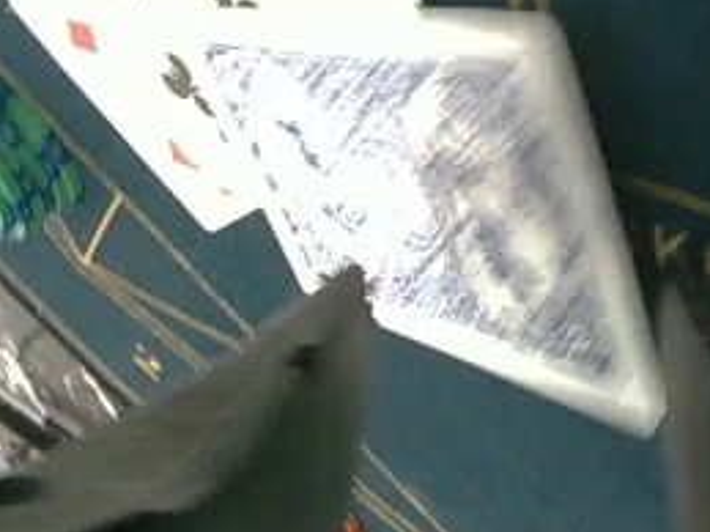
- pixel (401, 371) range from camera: 22.2 centimeters
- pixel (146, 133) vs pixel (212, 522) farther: pixel (146, 133)
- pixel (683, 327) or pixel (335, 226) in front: pixel (683, 327)
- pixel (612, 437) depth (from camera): 18.2 centimeters
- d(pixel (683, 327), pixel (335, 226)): 8.4 centimeters
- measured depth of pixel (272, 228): 21.8 centimeters
